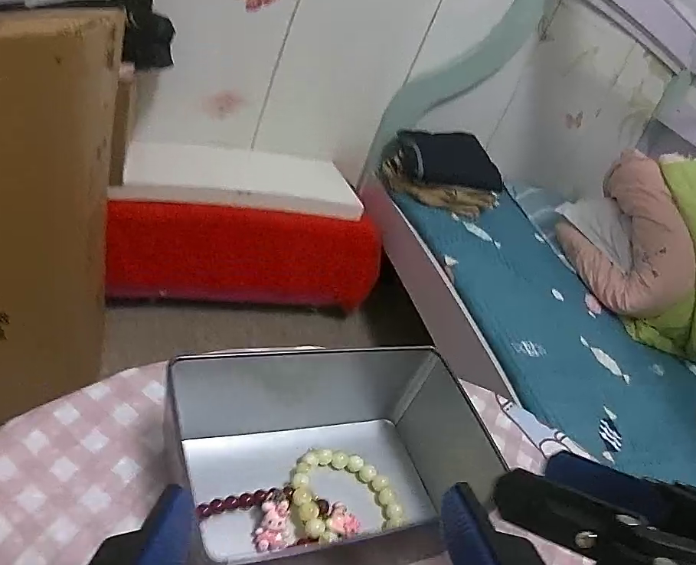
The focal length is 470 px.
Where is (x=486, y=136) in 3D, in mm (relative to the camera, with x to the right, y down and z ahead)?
(500, -545, 1626)

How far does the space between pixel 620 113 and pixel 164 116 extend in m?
1.724

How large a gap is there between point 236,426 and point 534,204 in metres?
1.667

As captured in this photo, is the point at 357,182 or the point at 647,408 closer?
the point at 647,408

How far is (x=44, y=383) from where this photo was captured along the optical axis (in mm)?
824

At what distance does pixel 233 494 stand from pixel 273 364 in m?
0.073

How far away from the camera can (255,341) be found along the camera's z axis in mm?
1333

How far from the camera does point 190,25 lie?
1146mm

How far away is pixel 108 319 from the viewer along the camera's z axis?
47.68 inches

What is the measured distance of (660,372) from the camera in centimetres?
115.6

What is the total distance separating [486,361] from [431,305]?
258 mm

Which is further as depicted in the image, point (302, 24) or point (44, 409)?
point (302, 24)

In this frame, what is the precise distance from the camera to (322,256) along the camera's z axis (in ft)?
4.357

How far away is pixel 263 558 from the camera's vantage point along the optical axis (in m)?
0.137

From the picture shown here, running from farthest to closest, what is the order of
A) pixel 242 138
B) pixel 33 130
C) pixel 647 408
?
pixel 242 138 > pixel 647 408 > pixel 33 130

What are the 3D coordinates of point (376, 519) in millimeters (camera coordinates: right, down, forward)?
(16, 126, 231)

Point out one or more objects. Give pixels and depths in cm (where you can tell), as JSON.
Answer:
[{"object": "silver tin box", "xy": [304, 388], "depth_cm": 23.9}, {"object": "red bench", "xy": [243, 243], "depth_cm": 121.9}, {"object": "dark red bead bracelet", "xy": [235, 501]}, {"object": "pale green bead bracelet", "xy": [357, 484]}, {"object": "pink bunny charm", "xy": [273, 527], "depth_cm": 20.1}]

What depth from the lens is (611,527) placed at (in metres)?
0.105
